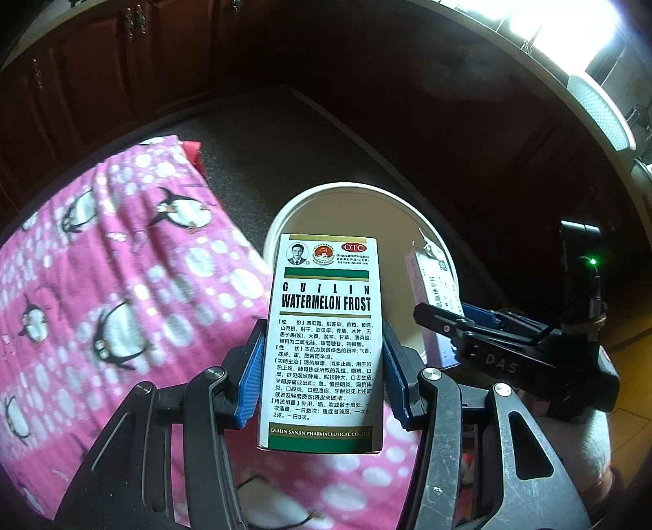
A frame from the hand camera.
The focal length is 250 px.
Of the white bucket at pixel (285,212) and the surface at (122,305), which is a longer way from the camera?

The white bucket at pixel (285,212).

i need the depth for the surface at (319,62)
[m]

0.921m.

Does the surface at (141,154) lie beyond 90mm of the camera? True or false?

True.

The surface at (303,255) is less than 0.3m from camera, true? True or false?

True.

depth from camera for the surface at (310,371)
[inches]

3.7in.

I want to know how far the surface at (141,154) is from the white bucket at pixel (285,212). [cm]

18.6cm.

